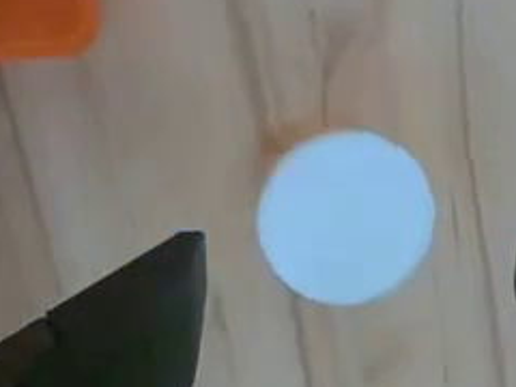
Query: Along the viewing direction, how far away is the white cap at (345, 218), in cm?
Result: about 17.6 cm
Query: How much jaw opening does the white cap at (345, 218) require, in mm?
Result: about 45 mm
